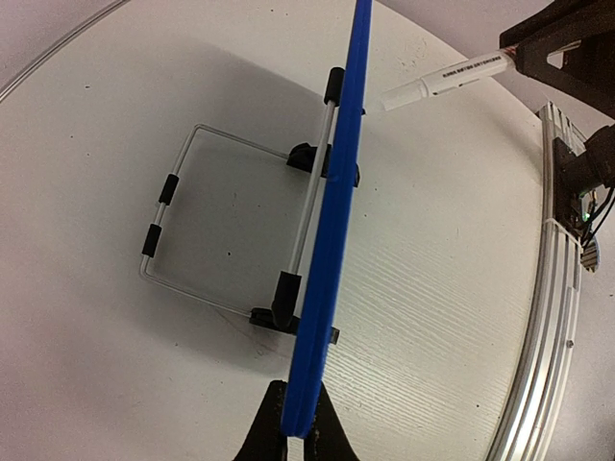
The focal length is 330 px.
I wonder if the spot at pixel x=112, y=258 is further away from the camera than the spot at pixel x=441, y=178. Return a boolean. false
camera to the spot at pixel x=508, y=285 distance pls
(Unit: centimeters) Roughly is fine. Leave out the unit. 34
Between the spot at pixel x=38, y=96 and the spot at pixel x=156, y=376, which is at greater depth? spot at pixel x=38, y=96
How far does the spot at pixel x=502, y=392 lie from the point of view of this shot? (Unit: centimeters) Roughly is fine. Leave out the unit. 29
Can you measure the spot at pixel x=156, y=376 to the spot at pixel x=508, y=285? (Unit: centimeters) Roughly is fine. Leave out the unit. 40
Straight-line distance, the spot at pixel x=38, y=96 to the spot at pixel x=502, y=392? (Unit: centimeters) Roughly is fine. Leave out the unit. 65
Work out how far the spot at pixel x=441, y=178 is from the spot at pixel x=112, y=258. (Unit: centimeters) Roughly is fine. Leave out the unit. 37
